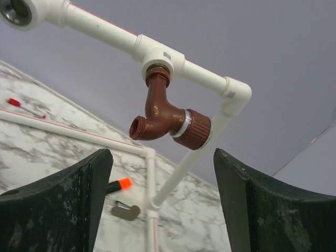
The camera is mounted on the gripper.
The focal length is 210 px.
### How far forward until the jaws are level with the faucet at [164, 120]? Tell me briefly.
The faucet at [164, 120]: 4.2 centimeters.

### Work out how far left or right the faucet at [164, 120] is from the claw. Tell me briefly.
Around 0.1 centimeters to the right.

